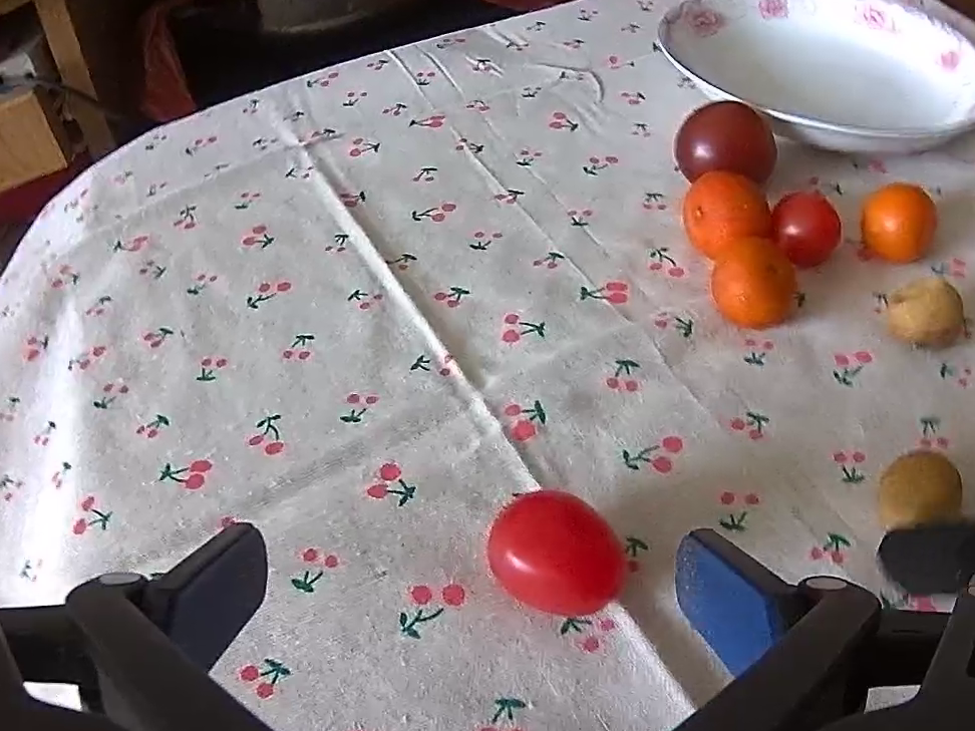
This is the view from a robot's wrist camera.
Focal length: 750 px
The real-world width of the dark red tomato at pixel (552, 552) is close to thirty-four millimetres.
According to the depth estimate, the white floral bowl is three hundred fifty-nine millimetres from the camera.
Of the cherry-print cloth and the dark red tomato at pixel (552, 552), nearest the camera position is the dark red tomato.
